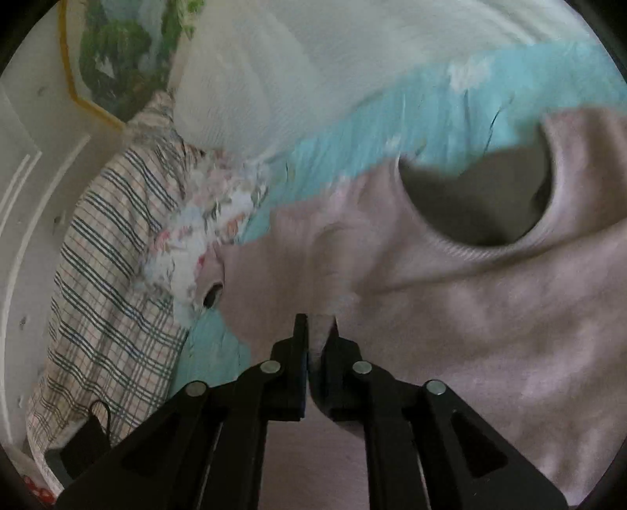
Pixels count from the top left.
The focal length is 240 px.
The estimated depth of the plaid pillow at column 110, row 274 from the camera is 425mm.
The distance from pixel column 162, row 294 to the plaid pillow at column 110, row 274 is 154mm.
Measured from the camera, pixel column 373, row 85 is 267mm away.
In terms of distance to the camera, between pixel column 246, row 130 and pixel column 318, row 66 the larger belongs to pixel column 246, row 130.
In this image, the depth of pixel column 140, row 191 is roughly 504mm.
